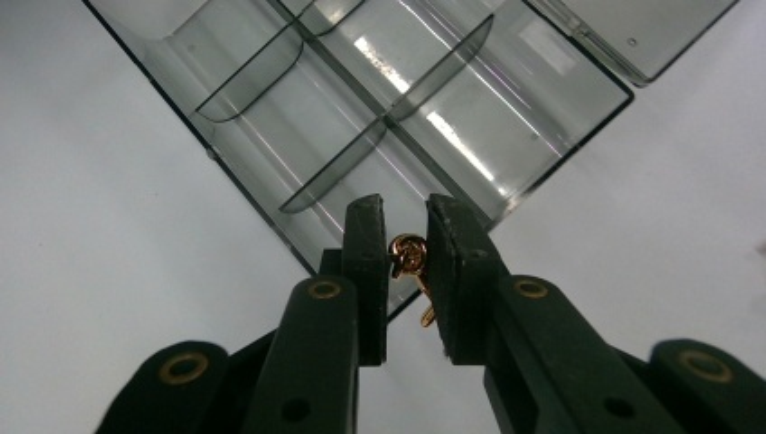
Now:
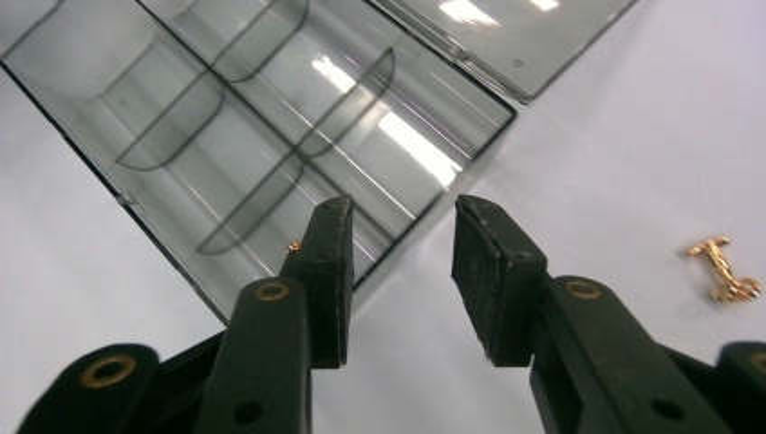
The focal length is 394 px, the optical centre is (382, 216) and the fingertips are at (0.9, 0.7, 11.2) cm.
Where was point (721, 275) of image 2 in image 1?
out of view
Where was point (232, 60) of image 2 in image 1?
[316, 11]
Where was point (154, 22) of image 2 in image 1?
out of view
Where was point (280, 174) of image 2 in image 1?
[363, 139]
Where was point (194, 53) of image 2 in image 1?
[280, 2]
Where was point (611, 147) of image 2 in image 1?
[704, 137]
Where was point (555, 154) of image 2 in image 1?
[645, 140]
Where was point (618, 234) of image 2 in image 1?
[699, 227]
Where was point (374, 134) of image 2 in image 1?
[459, 103]
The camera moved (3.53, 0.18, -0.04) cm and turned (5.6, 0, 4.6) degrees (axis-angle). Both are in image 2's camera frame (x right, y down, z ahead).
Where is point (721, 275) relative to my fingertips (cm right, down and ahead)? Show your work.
Same point in image 1: out of view, so can't triangulate
Depth ≈ 15.2 cm
Right of the camera ≈ 13.3 cm
Down from the camera ≈ 2.3 cm
Offset = (right, down, depth) − fingertips = (13.3, 2.3, 15.2) − (0.9, 0.7, 11.2) = (12.4, 1.6, 4.0) cm
Between the fingers? no
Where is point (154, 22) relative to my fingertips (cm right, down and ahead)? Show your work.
Same point in image 1: out of view, so can't triangulate
Depth ≈ 21.6 cm
Right of the camera = (x − centre x) × depth / focal length = (154 − 382) × 21.6 / 394 = -12.5 cm
Down from the camera = (y − centre y) × depth / focal length = (22 − 216) × 21.6 / 394 = -10.6 cm
Offset = (right, down, depth) − fingertips = (-12.5, -10.6, 21.6) − (0.9, 0.7, 11.2) = (-13.4, -11.3, 10.4) cm
Between the fingers? no
